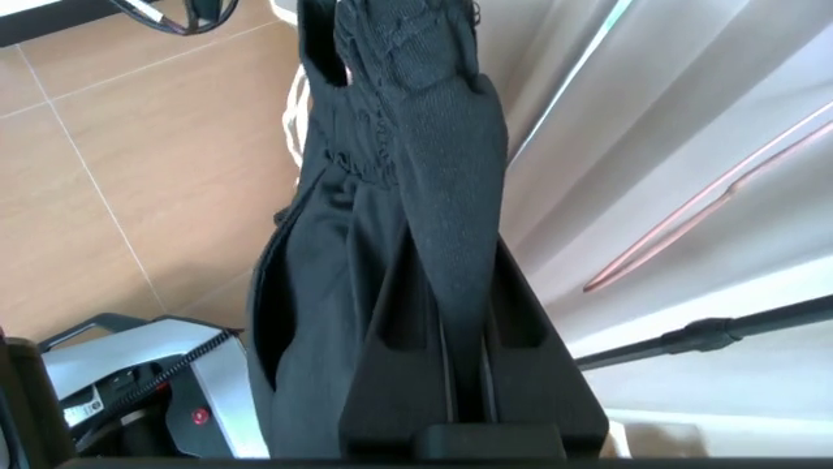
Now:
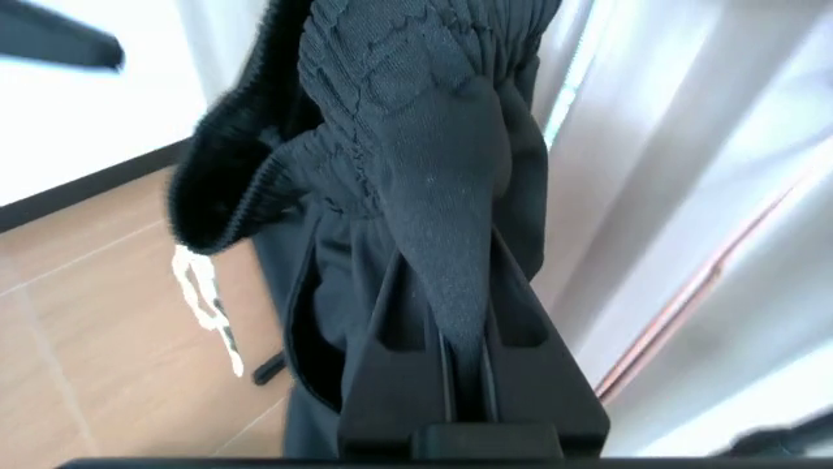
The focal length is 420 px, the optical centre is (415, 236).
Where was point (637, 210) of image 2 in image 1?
[674, 115]
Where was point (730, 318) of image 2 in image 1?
[727, 230]
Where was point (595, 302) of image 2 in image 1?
[607, 198]
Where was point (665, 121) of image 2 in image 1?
[734, 27]
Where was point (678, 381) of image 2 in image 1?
[661, 277]
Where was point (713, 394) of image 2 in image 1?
[688, 292]
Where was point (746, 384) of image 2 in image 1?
[719, 288]
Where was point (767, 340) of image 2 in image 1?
[752, 254]
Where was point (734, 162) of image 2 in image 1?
[788, 82]
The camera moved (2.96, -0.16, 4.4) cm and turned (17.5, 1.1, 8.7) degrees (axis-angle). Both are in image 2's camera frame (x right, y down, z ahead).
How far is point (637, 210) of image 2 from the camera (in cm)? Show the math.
Match in image 1: (674, 115)
Lens distortion: small
With the camera's turn undone = (674, 115) rotated by (-17.5, -1.1, -8.7) degrees = (640, 212)
Disparity in x = 640 - 637 = 3 px, too small to triangulate
Depth by eye ~ 56.0 cm
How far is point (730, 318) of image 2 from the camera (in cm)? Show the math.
Match in image 1: (727, 230)
Lens distortion: small
With the camera's turn undone = (727, 230) rotated by (-17.5, -1.1, -8.7) degrees = (728, 312)
Disparity in y = 312 - 318 = -6 px, too small to triangulate
Depth by eye ~ 53.7 cm
